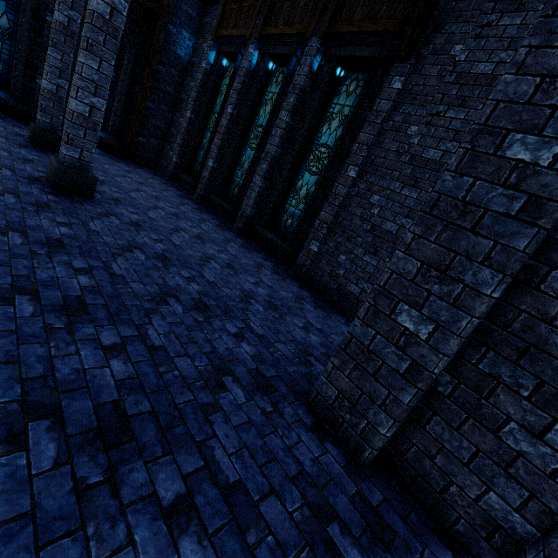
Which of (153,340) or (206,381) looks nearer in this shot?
(206,381)

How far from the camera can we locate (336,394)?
2846mm

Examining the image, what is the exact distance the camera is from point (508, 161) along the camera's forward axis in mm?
2051

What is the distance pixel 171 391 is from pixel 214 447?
0.62 meters

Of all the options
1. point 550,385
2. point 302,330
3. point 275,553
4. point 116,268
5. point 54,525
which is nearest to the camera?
point 54,525

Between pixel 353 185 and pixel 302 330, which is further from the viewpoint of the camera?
pixel 353 185

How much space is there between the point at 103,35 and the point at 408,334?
6.81 meters

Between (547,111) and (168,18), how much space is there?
1452 centimetres

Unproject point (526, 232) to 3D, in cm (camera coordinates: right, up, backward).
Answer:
(174, 33, -196)

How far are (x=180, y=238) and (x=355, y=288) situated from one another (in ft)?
13.4

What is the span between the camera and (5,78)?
31.6ft

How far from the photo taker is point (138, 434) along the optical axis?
6.56 ft

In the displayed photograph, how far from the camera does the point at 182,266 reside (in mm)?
4938

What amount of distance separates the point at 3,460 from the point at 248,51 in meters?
11.8

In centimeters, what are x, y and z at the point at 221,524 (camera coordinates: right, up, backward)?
(-36, -153, -173)

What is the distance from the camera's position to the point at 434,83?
18.1 ft

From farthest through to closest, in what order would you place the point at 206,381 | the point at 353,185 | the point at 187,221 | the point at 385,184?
1. the point at 187,221
2. the point at 353,185
3. the point at 385,184
4. the point at 206,381

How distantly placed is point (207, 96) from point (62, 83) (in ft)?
17.0

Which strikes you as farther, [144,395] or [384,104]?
[384,104]

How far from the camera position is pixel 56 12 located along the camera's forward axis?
700 cm

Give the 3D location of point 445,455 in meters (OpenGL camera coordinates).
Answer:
(1.45, -1.54, -2.43)

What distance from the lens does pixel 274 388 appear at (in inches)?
122

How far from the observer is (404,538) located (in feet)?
7.14
